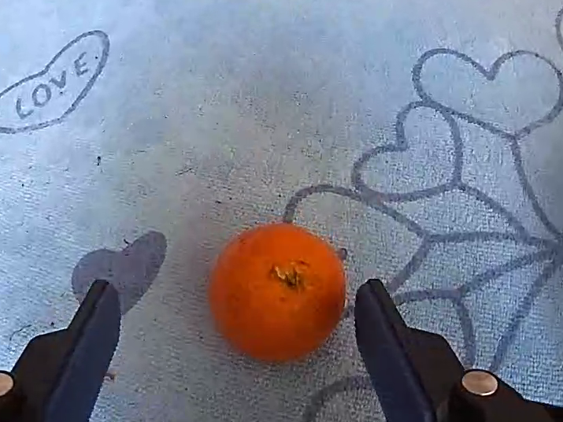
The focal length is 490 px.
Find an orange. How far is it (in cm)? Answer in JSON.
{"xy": [276, 302], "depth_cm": 12.1}
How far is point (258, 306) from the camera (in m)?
0.122
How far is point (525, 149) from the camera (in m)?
0.172
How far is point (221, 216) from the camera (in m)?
0.176
